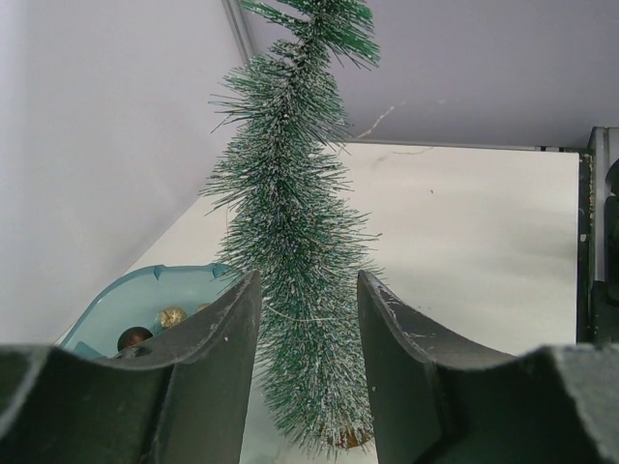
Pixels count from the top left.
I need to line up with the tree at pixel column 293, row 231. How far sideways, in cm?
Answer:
1.1 left
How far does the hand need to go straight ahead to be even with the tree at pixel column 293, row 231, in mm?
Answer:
84
